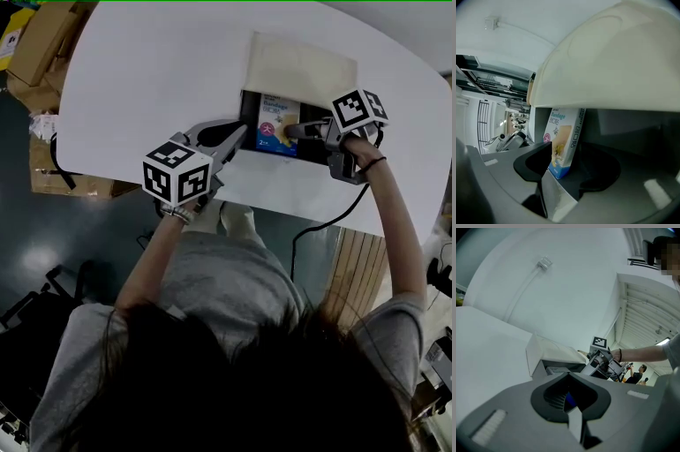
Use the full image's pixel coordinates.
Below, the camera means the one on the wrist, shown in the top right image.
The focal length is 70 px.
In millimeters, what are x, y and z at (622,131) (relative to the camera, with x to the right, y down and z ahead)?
(66, 24, 65)

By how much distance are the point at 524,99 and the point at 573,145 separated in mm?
2817

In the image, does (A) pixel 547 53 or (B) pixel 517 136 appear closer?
(B) pixel 517 136

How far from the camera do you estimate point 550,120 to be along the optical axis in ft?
0.45

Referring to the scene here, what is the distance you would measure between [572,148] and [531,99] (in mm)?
155

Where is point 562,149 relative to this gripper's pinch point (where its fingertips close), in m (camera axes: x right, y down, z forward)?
(0.001, 0.004, -0.019)

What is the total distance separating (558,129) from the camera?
0.11 m

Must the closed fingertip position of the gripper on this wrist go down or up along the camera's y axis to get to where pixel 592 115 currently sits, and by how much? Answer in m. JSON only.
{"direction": "up", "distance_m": 0.045}

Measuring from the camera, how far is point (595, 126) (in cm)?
9.4

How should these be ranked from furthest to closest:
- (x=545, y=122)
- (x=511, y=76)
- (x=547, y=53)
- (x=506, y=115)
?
(x=506, y=115), (x=511, y=76), (x=547, y=53), (x=545, y=122)

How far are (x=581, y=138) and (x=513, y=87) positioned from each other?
2.26m

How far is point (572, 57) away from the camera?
65 millimetres

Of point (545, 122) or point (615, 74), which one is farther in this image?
point (545, 122)

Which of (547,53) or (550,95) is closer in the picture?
(550,95)

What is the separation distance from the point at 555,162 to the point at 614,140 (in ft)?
0.30

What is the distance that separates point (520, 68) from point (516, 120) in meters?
2.85

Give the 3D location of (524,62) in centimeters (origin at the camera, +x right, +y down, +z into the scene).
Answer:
(-39.7, -45.2, 46.0)

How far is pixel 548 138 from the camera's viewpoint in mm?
130

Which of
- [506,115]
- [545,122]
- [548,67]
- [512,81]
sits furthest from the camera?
[506,115]

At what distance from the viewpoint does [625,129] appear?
0.06 m

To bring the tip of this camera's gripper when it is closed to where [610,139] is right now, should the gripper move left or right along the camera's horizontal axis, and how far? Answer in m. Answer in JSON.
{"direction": "right", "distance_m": 0.064}

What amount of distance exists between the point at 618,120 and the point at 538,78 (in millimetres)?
200

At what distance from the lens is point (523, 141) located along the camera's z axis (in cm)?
13.7

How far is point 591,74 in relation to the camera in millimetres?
44

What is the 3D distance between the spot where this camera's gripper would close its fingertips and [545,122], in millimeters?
92

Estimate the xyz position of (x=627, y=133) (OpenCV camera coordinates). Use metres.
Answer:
(0.069, 0.025, 0.061)

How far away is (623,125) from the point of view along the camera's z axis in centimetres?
6.6
